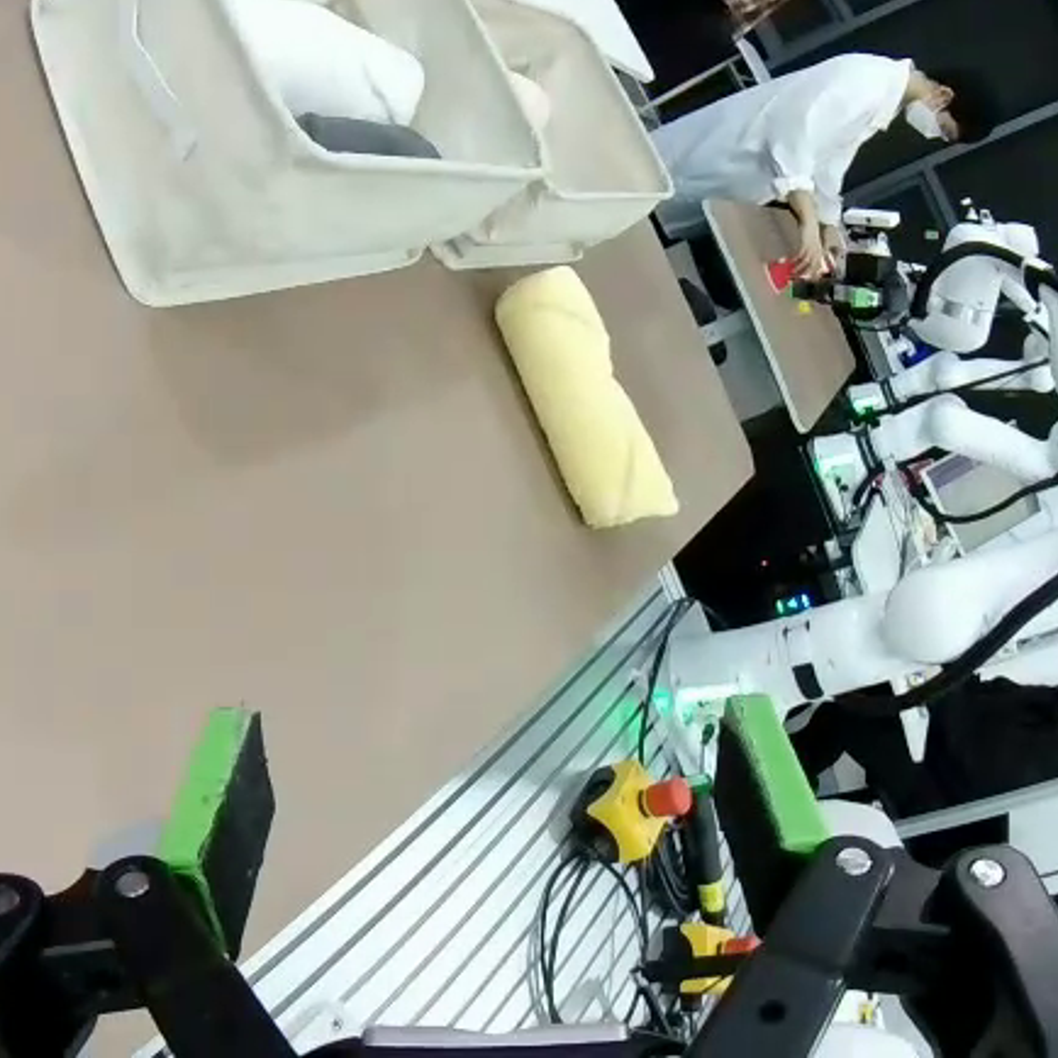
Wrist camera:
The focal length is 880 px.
the yellow towel located at (x=549, y=325) longest visible dimension: 21.2 cm
object width the yellow towel located at (x=549, y=325): 6.9 cm
distance from camera to the yellow towel located at (x=549, y=325): 68.8 cm
